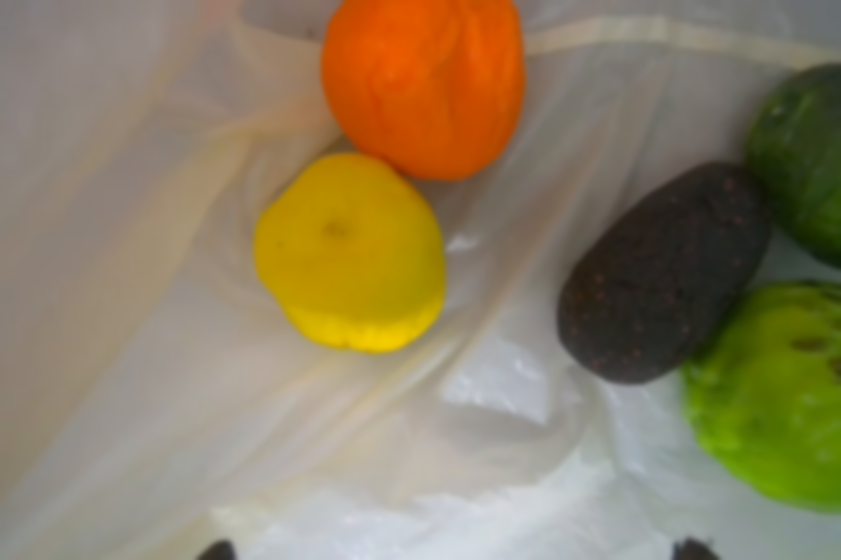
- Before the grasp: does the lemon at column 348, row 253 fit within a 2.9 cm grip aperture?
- No
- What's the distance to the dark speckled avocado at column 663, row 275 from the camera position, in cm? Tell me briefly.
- About 16.3 cm from the camera.
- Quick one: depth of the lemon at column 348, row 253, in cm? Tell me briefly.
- Roughly 15.2 cm from the viewpoint.
